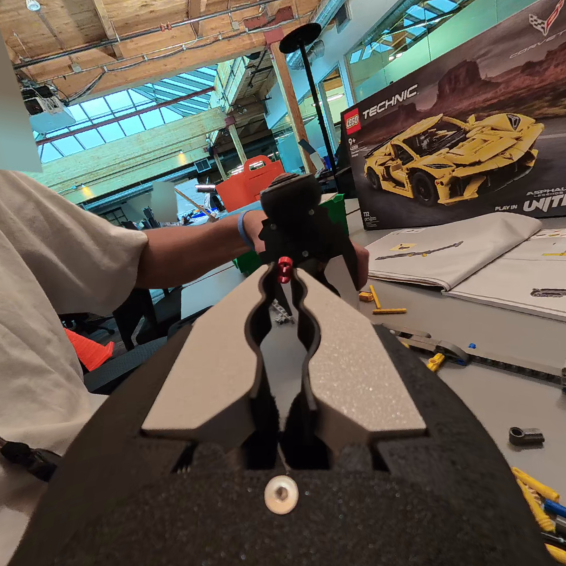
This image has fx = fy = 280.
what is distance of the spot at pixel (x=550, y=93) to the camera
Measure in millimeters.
roughly 370 millimeters
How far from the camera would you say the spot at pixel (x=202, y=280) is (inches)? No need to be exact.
roughly 33 inches
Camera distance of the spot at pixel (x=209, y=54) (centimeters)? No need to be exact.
roughly 467 centimeters
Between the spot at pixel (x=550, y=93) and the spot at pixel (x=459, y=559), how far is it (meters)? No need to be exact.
roughly 0.53 meters
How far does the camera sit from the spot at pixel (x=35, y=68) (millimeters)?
roughly 3902 millimeters
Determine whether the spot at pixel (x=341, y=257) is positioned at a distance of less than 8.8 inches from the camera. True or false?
false
